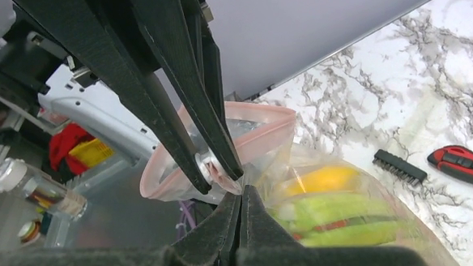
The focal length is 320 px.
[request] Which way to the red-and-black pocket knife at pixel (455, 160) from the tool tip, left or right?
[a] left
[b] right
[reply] [b] right
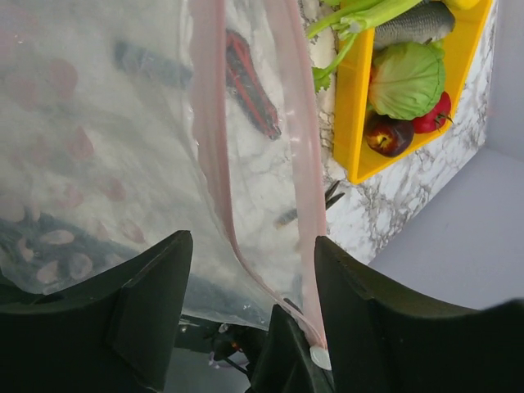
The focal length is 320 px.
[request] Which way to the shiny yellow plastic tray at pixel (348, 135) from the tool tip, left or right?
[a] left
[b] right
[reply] [b] right
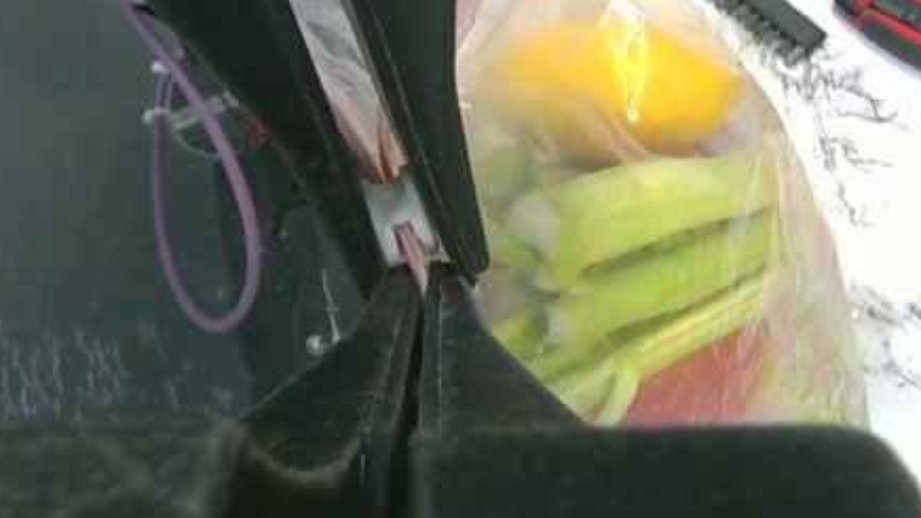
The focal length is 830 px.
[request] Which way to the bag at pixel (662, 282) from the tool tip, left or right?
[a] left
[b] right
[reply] [b] right
